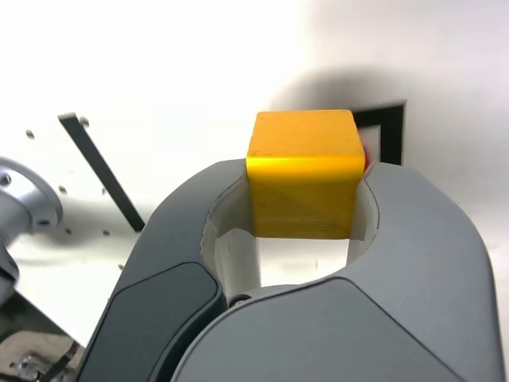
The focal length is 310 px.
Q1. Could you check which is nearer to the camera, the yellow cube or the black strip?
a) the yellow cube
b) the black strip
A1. a

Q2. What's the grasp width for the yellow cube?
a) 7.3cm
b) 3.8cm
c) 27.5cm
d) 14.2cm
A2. b

